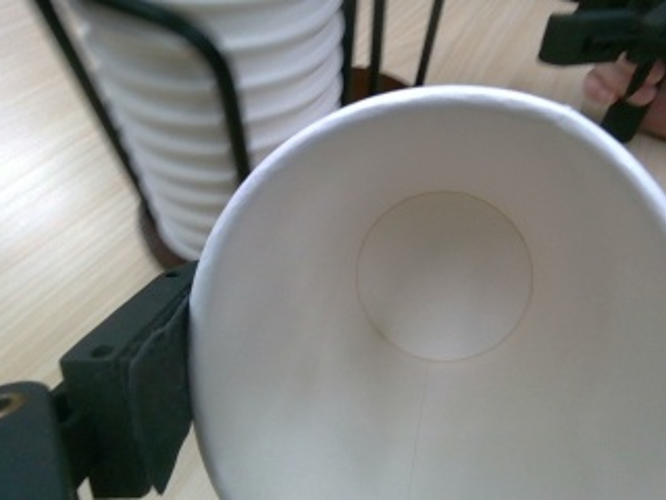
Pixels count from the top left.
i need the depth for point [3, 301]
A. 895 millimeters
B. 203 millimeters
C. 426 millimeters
B.
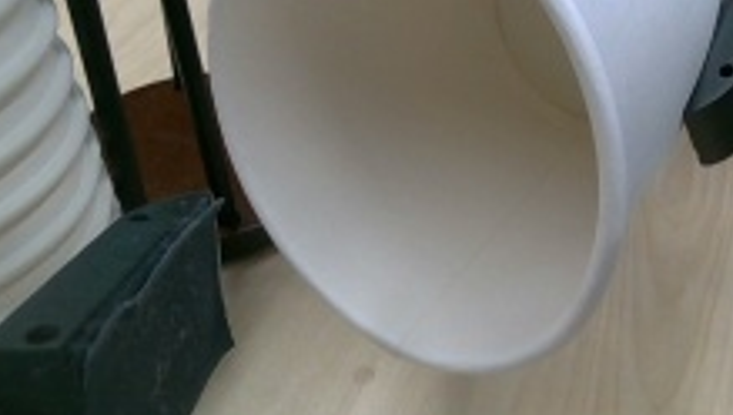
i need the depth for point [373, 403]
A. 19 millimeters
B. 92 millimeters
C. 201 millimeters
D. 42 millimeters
C.
